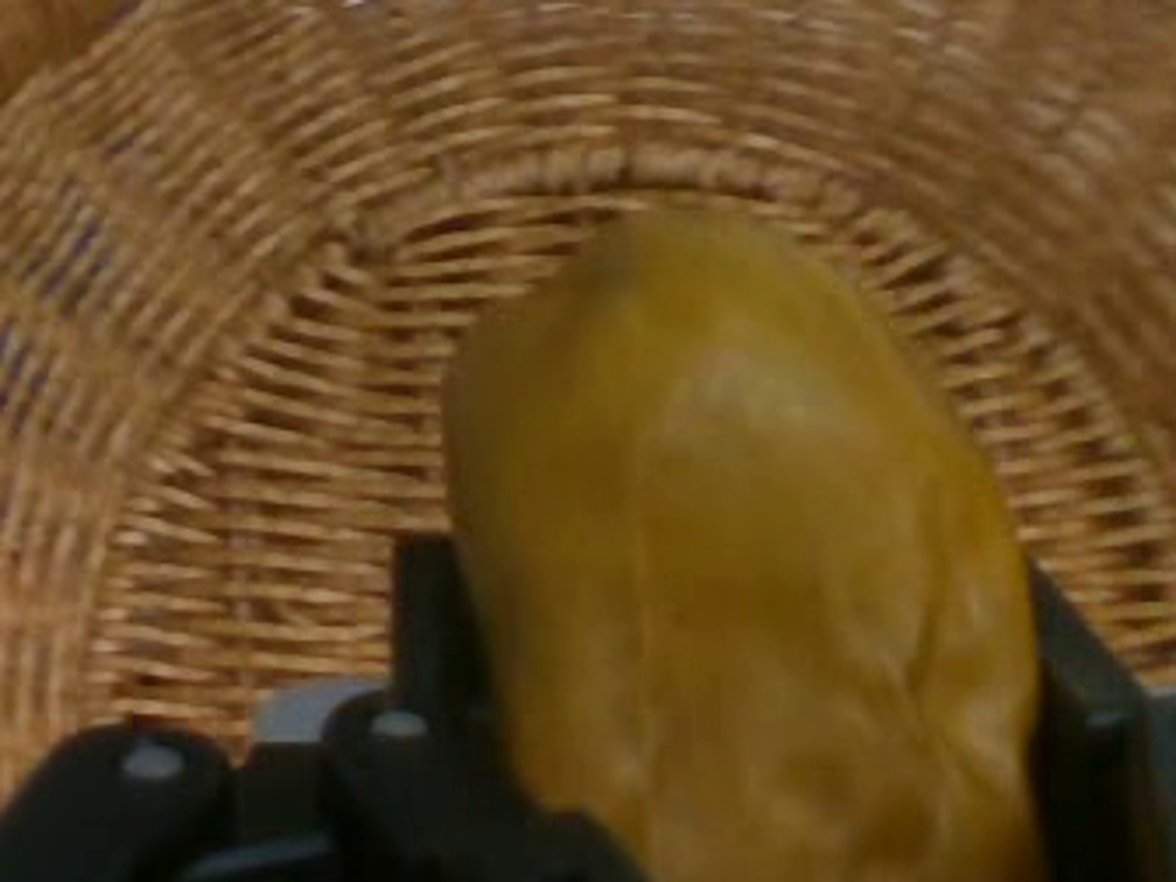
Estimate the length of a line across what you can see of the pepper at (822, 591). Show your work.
Real size ≈ 4.0 cm
Edges: (482, 634), (1027, 566)
Size in pixels = √((1027 − 482)² + (634 − 566)²) = 549 px
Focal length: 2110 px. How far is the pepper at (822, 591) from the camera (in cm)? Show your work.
Depth = focal length × real size ÷ size in pixels = 2110 × 4.0 ÷ 549 = 15.4 cm
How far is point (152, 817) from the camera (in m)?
0.124
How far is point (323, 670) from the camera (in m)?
0.341
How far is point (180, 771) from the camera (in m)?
0.129
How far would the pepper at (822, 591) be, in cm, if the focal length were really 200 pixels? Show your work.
Depth = focal length × real size ÷ size in pixels = 200 × 4.0 ÷ 549 = 1.5 cm
